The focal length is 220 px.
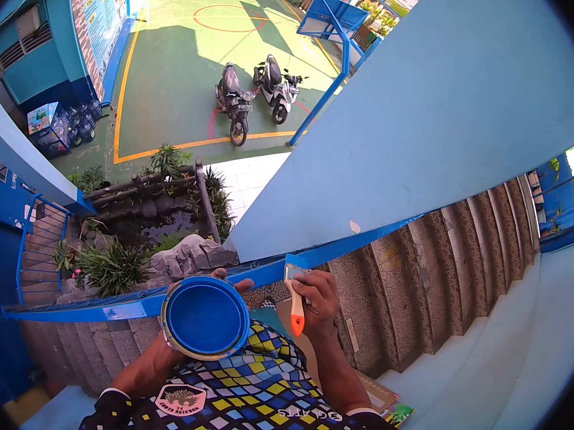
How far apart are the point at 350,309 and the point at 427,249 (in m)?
0.791

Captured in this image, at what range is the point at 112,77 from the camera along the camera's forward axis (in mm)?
3959

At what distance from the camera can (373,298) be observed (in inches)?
61.37

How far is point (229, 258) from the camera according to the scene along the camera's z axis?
139.4cm

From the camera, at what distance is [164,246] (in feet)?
7.939

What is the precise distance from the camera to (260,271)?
1.402 feet

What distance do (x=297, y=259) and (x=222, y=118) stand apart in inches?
203.75

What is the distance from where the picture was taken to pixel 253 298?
1.421 meters

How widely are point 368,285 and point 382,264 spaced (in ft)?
0.672

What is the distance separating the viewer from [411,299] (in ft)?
5.083

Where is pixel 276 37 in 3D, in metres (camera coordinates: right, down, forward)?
(-0.365, -7.827, 7.402)

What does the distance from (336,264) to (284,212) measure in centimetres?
108.1

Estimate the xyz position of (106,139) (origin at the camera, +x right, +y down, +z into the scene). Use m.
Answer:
(-4.219, -1.748, 3.641)

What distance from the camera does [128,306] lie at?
1.138ft

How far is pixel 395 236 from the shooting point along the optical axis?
1.583 metres

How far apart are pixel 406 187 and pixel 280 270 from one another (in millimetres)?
292

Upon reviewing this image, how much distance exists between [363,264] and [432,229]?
0.700 meters

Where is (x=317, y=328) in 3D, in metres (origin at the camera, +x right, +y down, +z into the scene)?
(0.055, 0.201, 0.352)

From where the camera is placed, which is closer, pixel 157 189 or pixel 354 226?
pixel 354 226
